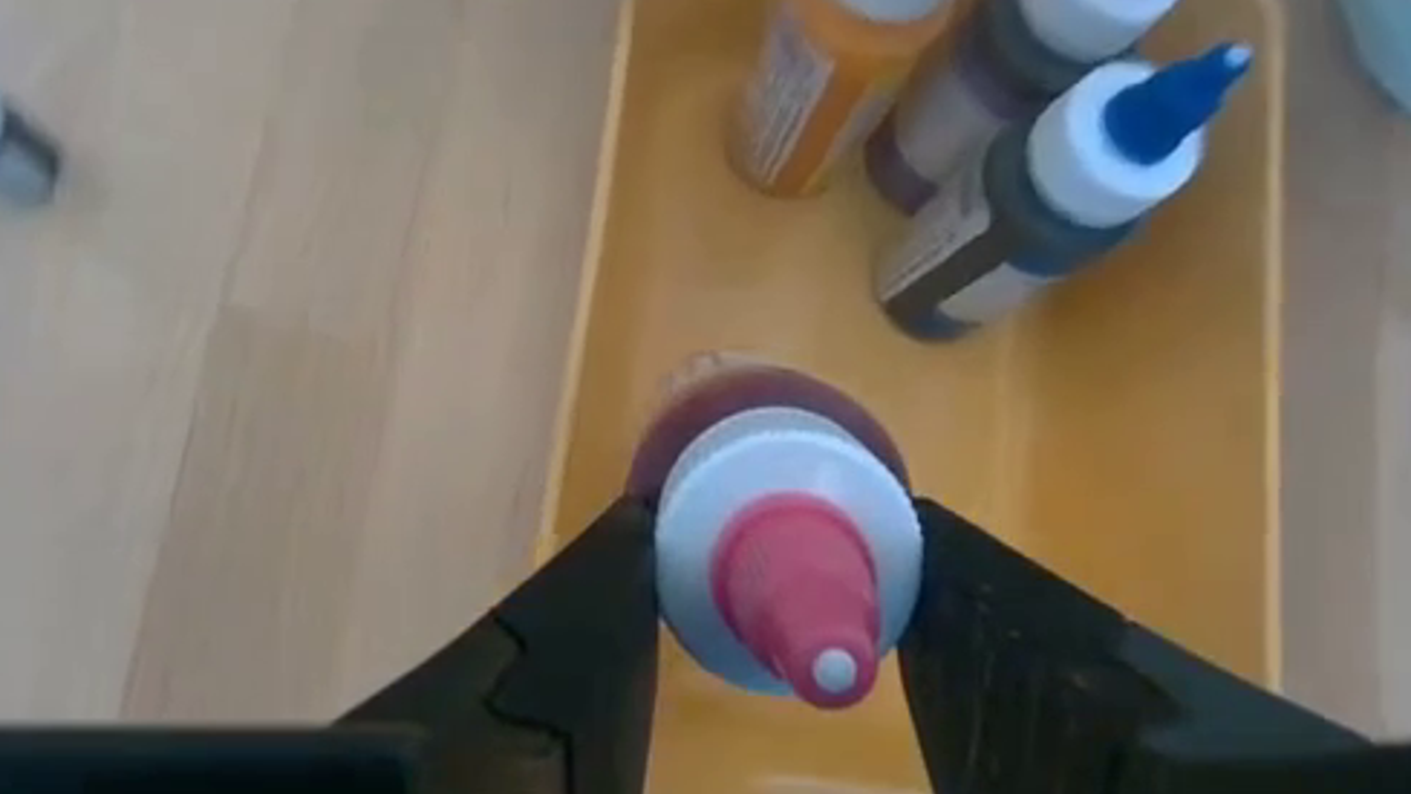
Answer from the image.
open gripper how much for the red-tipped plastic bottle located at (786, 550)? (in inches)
1.0

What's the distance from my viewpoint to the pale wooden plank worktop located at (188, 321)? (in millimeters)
238

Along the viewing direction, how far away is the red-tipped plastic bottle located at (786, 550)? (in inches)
3.4

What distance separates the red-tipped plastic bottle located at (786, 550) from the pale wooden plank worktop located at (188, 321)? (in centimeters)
20.6

